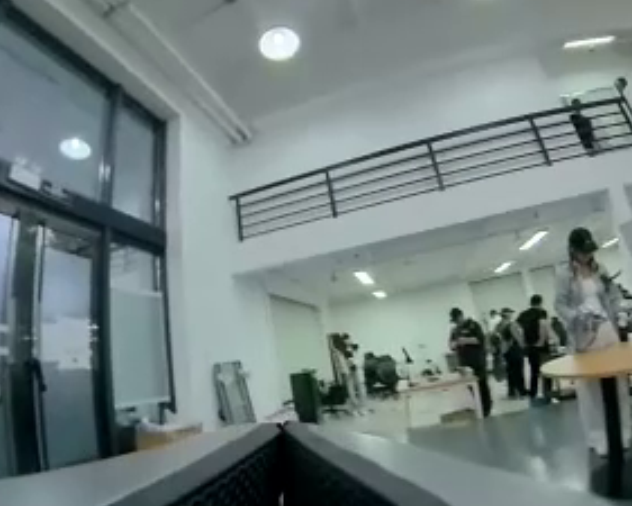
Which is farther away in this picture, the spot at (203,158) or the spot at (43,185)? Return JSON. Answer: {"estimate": "spot at (203,158)"}
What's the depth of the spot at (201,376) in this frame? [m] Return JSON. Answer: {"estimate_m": 3.90}
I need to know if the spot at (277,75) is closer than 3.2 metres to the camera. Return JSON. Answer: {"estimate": false}
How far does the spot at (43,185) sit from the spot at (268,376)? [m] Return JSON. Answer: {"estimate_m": 4.52}
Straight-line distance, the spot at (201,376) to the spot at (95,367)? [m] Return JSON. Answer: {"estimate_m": 1.38}
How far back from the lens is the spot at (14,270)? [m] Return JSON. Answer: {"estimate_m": 2.20}
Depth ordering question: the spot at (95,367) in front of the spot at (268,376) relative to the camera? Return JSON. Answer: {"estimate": true}
